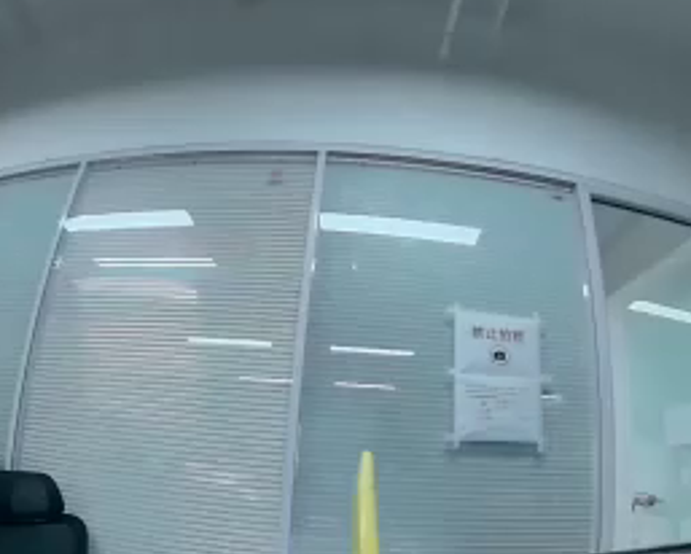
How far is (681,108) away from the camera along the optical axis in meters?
1.932

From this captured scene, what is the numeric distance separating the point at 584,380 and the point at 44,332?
1.987m

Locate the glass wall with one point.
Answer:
(170, 396)

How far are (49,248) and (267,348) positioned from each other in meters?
1.038

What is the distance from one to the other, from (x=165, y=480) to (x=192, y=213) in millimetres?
978

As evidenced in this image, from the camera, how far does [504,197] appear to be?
160.1cm

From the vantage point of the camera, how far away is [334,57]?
1949 millimetres

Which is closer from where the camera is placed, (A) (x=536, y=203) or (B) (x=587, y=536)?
(B) (x=587, y=536)

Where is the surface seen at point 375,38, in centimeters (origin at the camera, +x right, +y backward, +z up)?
(13.4, -201.3, 119.5)

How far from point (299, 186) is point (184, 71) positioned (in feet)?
3.160

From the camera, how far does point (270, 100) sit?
5.963 ft

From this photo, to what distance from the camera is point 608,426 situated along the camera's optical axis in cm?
117.4

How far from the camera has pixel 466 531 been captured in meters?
1.039

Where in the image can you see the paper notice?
[498,391]

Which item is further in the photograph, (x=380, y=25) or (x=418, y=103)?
(x=380, y=25)

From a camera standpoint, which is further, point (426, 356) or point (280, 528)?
point (426, 356)

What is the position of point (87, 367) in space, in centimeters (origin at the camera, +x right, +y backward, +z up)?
(-91.4, -128.4, -27.0)

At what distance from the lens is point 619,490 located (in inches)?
43.28

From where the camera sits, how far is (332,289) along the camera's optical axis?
55.56 inches
